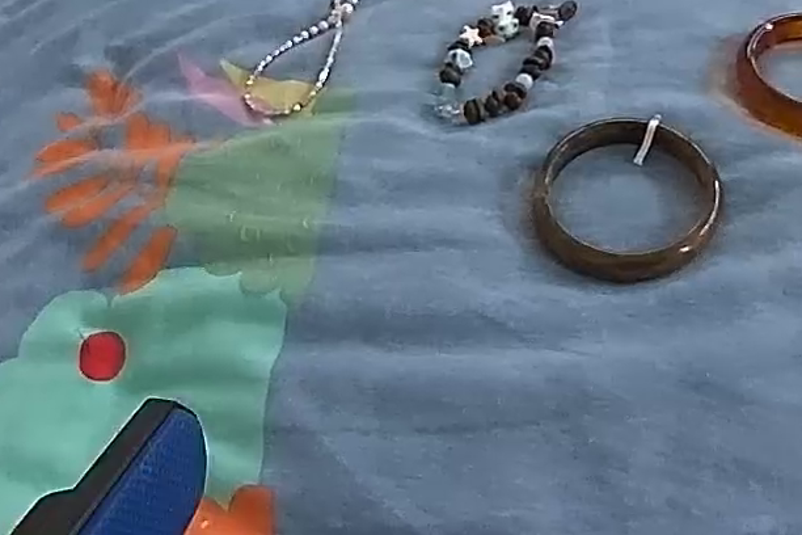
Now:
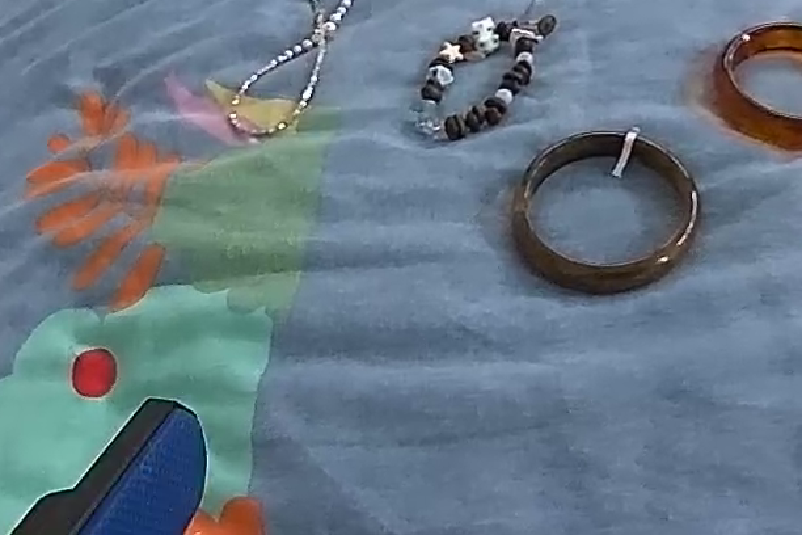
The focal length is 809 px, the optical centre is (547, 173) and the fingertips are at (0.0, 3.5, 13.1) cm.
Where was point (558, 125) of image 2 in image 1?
[579, 111]
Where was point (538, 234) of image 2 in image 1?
[559, 221]
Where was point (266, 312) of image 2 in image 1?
[280, 296]
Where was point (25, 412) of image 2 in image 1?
[30, 395]
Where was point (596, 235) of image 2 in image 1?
[618, 223]
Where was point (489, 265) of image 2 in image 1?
[509, 252]
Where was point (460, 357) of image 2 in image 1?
[479, 345]
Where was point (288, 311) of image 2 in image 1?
[303, 296]
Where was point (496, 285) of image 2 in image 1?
[515, 271]
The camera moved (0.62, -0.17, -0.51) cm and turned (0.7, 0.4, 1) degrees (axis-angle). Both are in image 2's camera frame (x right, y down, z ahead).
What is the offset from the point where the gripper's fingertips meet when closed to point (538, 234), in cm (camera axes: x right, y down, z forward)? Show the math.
Match in image 1: (559, 221)
Lens distortion: small
Without the rotation = (559, 221) rotated by (-0.7, -0.4, -1) degrees = (554, 231)
Shift in x = 554 - 538 = 16 px
Pixels from centre = 554 - 547 = 7 px
Depth = (focal length * move right - pixels from centre * move ahead) / shift = (809 * 0.62 - 7 * (-0.51)) / 16 = (501.58 - (-3.57)) / 16 = 505.15 / 16 = 31.6 cm
Right of the camera = (x - centre x) * depth / focal length = (538 - 547) * 31.6 / 809 = -0.4 cm
Down from the camera = (y - centre y) * depth / focal length = (234 - 173) * 31.6 / 809 = 2.4 cm
From the fingertips = (right, down, depth) - fingertips = (-0.4, 2.4, 31.6) - (0.0, 3.5, 13.1) = (-0.4, -1.1, 18.5) cm
Is that point where the fingertips would close? no
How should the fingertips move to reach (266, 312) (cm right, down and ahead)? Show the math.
Match in image 1: (280, 296)
Lens distortion: too large to triangulate
Depth ~ 28.8 cm
Right of the camera ~ -10.5 cm
Down from the camera ~ 5.2 cm
From the fingertips = (right, down, depth) - fingertips = (-10.5, 5.2, 28.8) - (0.0, 3.5, 13.1) = (-10.5, 1.7, 15.7) cm
Is that point where the fingertips would close? no
